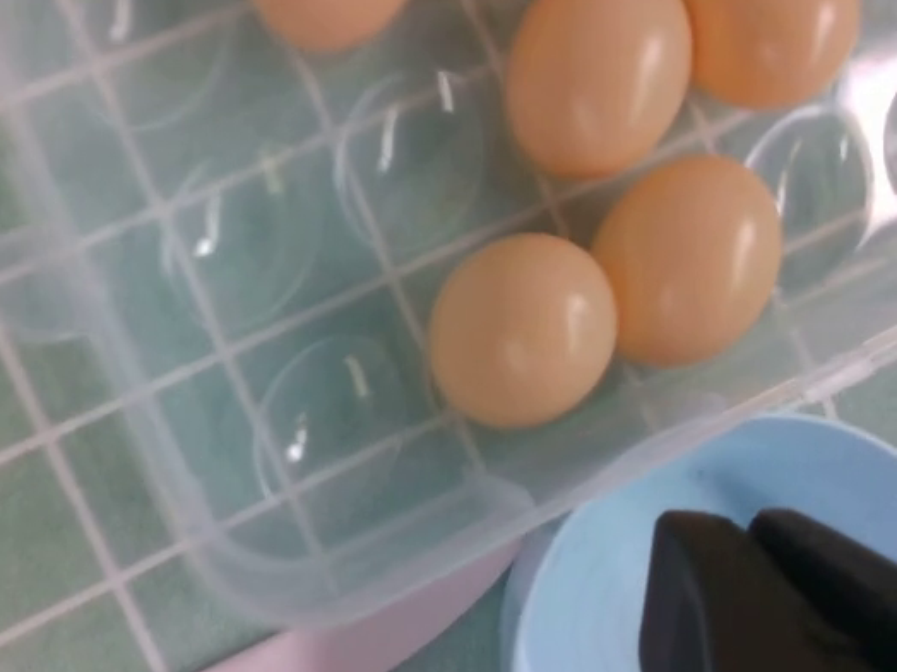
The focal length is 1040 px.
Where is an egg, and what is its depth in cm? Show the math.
Location: (522, 325)
Edge pixels: (522, 235), (522, 426)
Span in pixels = 426 - 235 = 191 px
Actual span ~ 4.4 cm
Distance from the camera = focal length * actual span / span in pixels = 1040 * 4.4 / 191 = 24.0 cm
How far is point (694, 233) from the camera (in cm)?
23.4
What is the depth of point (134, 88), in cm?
25.9
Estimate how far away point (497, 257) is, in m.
0.24
